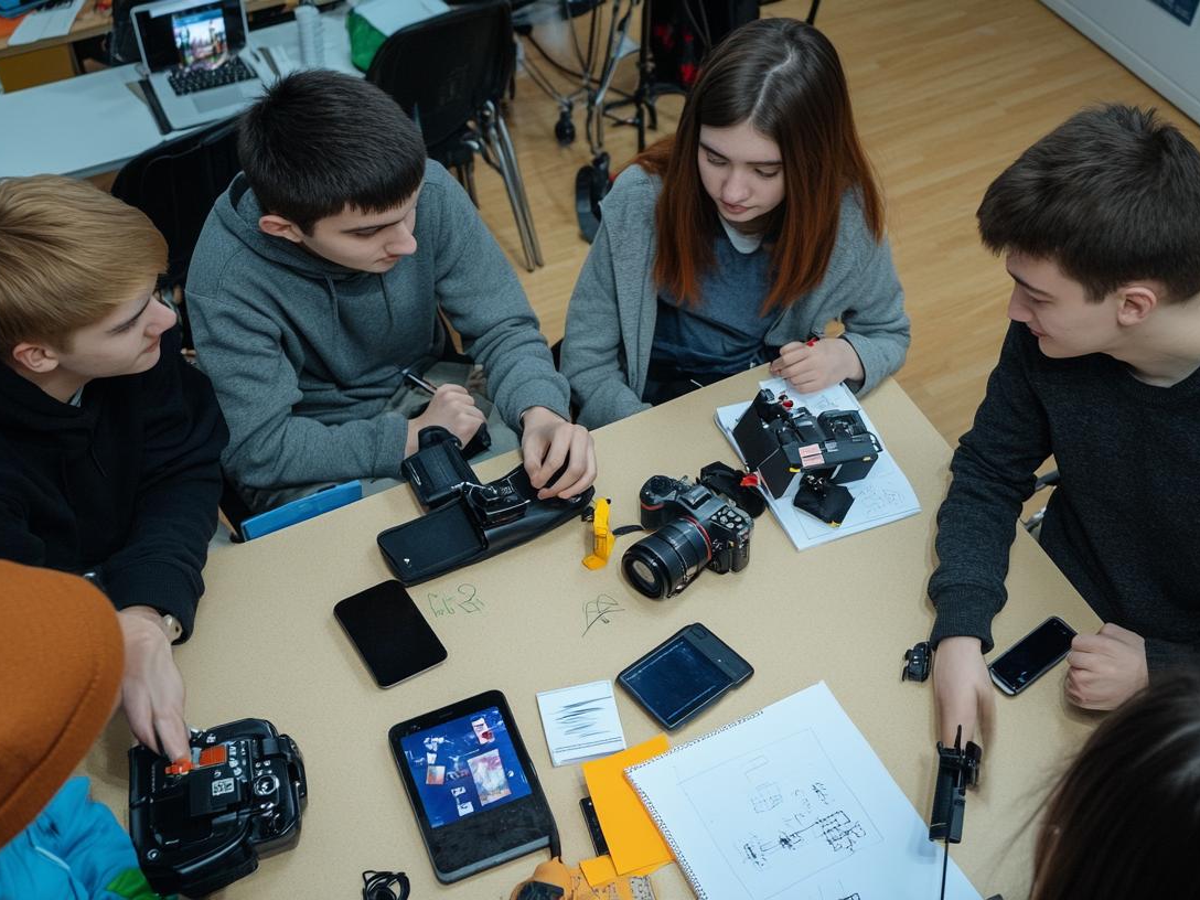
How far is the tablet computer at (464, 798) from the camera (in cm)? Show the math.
Opposite edges: (446, 705), (501, 865)
True span parallel to the image plane ≈ 20.1 cm
Span in the image = √((501 - 446)² + (865 - 705)²) = 169 px
Focal length ≈ 1080 px
Distance from the camera = focal length × true span / span in the image = 1080 × 20.1 / 169 = 128.4 cm
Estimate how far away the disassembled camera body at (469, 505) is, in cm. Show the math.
Opposite edges: (419, 440), (588, 508)
True span parallel to the image plane ≈ 25.9 cm
Span in the image = √((588 - 419)² + (508 - 440)²) = 182 px
Distance from the camera = focal length × true span / span in the image = 1080 × 25.9 / 182 = 153.7 cm
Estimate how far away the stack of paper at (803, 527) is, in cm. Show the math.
Opposite edges: (766, 379), (862, 532)
True span parallel to the image plane ≈ 26.6 cm
Span in the image = √((862 - 766)² + (532 - 379)²) = 181 px
Distance from the camera = focal length × true span / span in the image = 1080 × 26.6 / 181 = 158.7 cm
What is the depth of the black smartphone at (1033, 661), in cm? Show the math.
Opposite edges: (995, 687), (1072, 628)
True span parallel to the image plane ≈ 12.6 cm
Span in the image = √((1072 - 995)² + (687 - 628)²) = 97 px
Distance from the camera = focal length × true span / span in the image = 1080 × 12.6 / 97 = 140.3 cm
